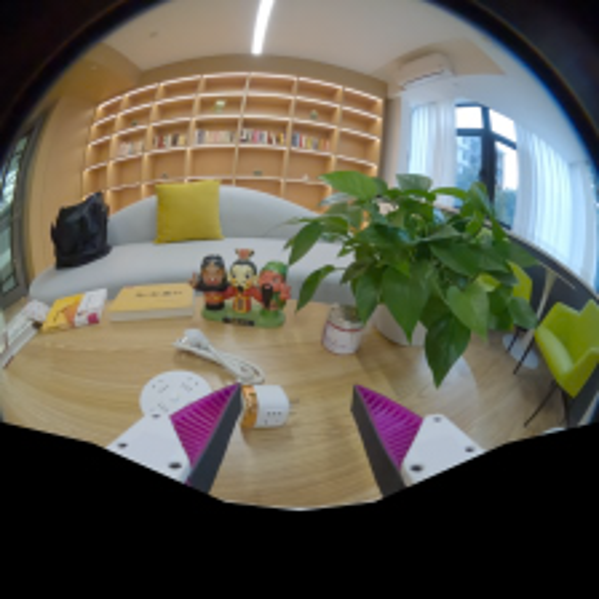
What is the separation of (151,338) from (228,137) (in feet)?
8.807

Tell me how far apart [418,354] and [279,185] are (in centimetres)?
262.0

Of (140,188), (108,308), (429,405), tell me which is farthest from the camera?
(140,188)

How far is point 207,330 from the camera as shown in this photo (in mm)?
424

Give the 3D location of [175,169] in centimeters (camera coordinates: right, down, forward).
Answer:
(-147.0, -151.9, 215.3)

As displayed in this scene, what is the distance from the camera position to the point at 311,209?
281.0cm

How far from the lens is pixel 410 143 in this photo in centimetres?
228.7

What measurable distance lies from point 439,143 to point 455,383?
2.787 meters

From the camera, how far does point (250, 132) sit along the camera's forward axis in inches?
85.13

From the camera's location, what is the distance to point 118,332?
0.360 meters

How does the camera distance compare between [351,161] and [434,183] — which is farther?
[351,161]

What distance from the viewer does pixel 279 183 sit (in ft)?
8.319

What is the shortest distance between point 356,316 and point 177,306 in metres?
0.355

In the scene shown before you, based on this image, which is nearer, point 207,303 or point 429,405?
point 429,405

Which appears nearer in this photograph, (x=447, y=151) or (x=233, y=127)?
(x=447, y=151)

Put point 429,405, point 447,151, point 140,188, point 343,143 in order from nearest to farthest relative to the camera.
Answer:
point 429,405 < point 447,151 < point 140,188 < point 343,143

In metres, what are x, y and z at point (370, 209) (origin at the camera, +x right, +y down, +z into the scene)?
(0.102, -0.128, 0.310)

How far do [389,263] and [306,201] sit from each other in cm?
271.2

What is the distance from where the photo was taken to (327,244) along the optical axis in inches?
52.06

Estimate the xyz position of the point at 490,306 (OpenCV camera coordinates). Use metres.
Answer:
(0.296, 0.012, 0.270)

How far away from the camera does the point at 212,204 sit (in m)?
1.200

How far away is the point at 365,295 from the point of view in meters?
0.343

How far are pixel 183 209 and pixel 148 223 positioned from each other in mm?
259
